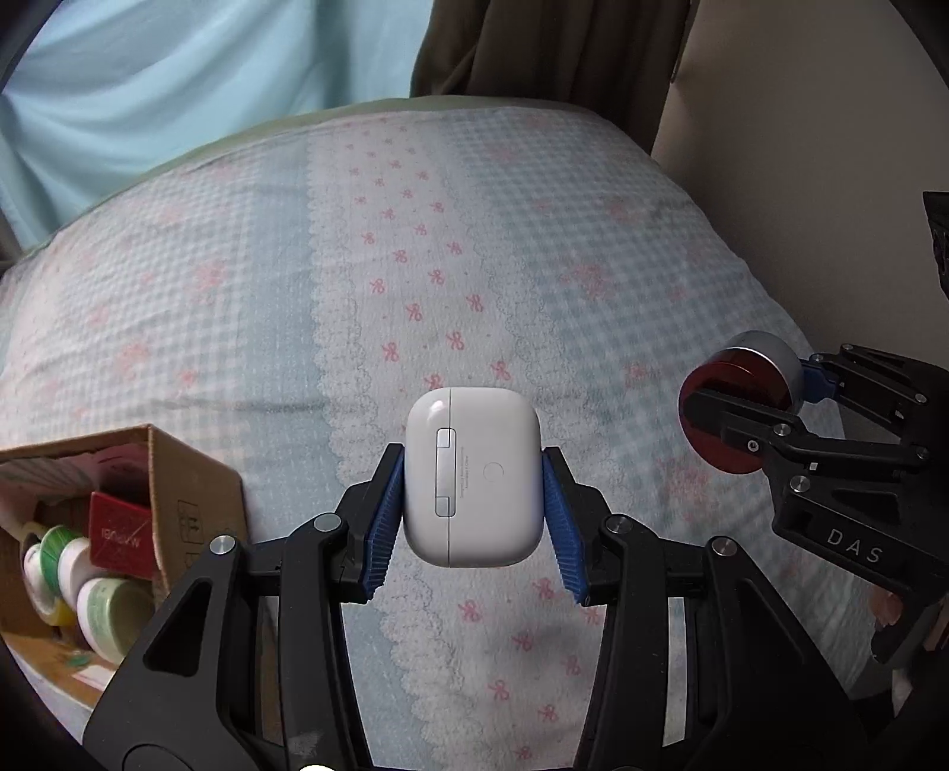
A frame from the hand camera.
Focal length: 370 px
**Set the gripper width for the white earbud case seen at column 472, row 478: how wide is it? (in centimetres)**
About 3.9 cm

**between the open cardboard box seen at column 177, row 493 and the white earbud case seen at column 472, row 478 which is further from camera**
The open cardboard box

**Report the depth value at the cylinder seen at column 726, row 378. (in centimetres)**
About 11.9 cm

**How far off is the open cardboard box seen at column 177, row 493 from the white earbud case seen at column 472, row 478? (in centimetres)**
About 14.8 cm

